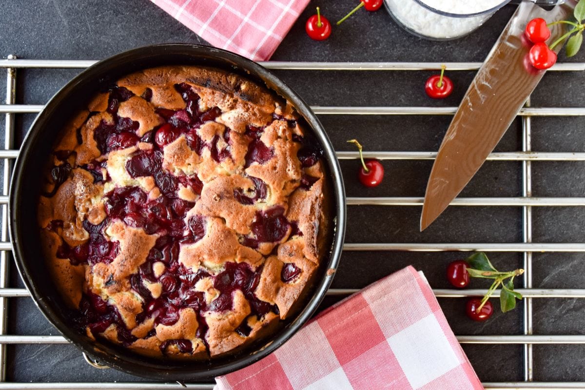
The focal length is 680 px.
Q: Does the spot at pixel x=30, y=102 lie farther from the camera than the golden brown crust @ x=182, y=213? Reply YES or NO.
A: YES.
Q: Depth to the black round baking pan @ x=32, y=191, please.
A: 52.7 cm.
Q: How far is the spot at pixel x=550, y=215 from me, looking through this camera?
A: 62.2 cm.
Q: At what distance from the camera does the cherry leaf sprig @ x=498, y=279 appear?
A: 58.4 cm.
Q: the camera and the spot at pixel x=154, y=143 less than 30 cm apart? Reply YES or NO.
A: NO.
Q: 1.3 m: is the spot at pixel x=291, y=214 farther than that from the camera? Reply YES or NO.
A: NO.
